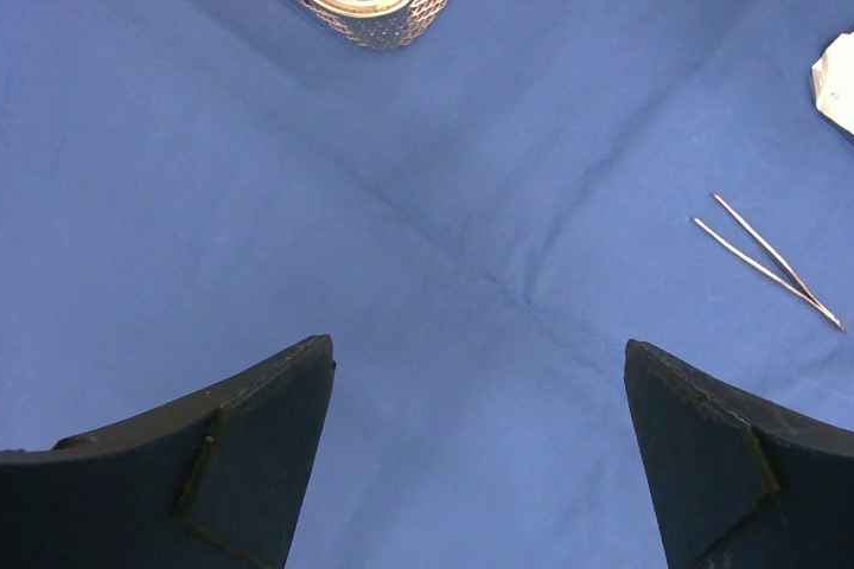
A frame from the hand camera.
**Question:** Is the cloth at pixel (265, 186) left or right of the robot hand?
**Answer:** Left

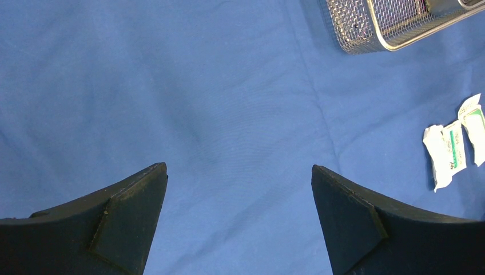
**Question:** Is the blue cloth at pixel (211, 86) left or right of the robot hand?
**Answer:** Left

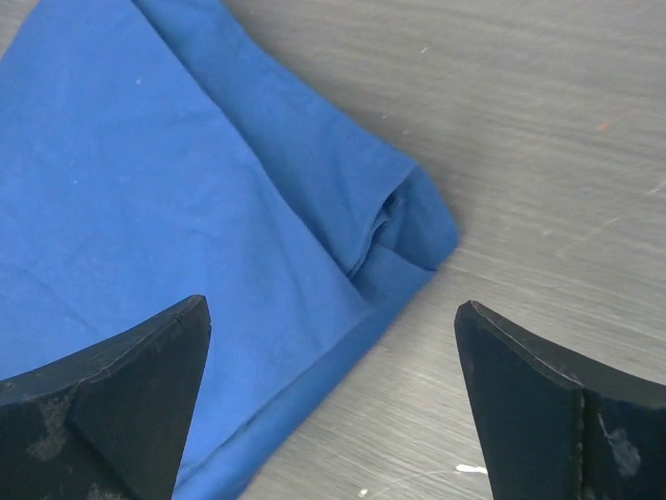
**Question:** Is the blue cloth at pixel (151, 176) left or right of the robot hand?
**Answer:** Left

